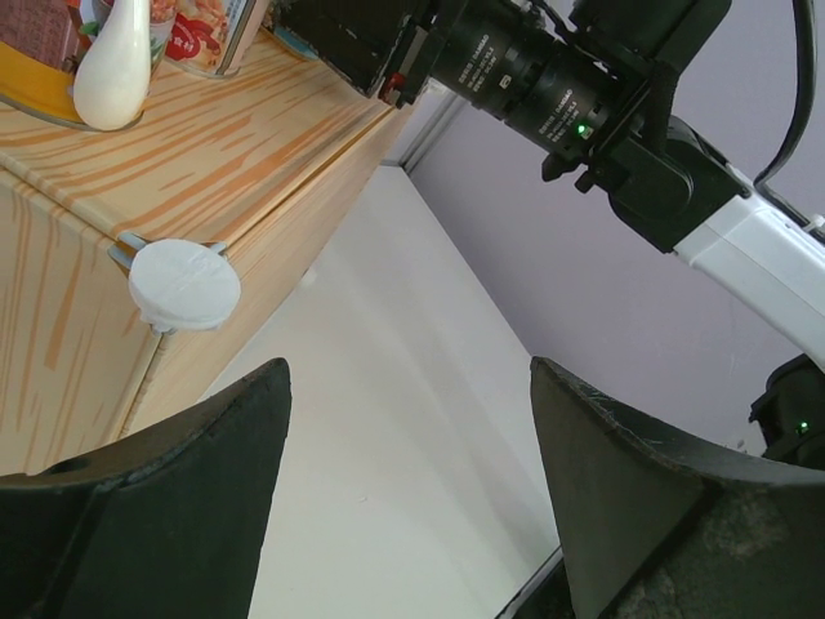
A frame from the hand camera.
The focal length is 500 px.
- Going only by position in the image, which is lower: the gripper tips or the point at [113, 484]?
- the point at [113, 484]
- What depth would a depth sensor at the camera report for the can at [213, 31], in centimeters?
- around 26.1 cm
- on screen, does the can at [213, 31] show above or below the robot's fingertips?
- above
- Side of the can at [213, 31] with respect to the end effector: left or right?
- left
